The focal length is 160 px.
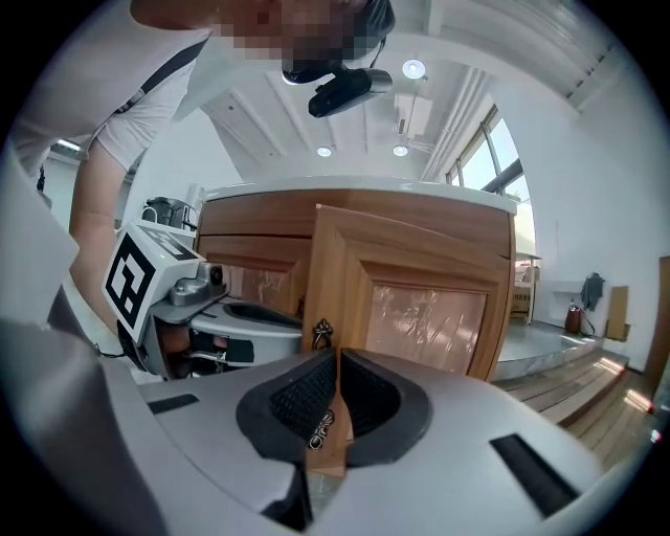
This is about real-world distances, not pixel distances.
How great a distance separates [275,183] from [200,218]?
20.3 cm

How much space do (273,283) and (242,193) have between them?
0.188 metres

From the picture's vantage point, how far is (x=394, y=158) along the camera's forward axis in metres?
6.306

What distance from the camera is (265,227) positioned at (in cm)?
24.4

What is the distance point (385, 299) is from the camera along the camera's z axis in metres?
0.139

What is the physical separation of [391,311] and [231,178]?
551.3 centimetres

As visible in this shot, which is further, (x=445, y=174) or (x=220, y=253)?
(x=445, y=174)

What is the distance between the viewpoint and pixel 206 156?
2.731 metres

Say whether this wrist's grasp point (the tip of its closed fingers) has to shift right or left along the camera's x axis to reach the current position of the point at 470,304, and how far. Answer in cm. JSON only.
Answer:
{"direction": "right", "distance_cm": 14.7}

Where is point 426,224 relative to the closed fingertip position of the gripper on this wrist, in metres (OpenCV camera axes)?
(0.131, -0.116, 0.095)

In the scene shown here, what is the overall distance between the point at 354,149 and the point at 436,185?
8.679 m

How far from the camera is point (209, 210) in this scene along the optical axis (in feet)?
0.894

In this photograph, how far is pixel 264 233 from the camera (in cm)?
24.3

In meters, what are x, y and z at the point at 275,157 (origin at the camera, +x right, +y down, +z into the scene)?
(-3.522, -6.335, 7.510)

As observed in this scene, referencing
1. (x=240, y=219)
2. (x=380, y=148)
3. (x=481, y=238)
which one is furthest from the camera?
(x=380, y=148)

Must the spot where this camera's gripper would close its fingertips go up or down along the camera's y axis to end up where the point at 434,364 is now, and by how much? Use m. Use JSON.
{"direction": "down", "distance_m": 0.047}

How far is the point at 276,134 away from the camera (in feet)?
19.275

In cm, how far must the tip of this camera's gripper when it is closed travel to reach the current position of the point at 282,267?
16.1

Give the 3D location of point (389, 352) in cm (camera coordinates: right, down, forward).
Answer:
(4.9, 7.8, 13.5)

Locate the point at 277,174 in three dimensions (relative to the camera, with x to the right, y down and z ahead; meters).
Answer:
(-3.363, -5.322, 7.745)

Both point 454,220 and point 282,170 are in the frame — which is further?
point 282,170

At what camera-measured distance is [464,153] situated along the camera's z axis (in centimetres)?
368.7

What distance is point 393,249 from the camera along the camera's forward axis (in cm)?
12.3

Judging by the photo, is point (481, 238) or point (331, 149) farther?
point (331, 149)

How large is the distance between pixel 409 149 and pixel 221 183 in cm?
718.3

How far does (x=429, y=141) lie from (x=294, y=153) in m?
6.634

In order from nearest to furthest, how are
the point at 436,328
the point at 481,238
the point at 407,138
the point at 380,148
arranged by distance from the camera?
the point at 436,328 < the point at 481,238 < the point at 407,138 < the point at 380,148
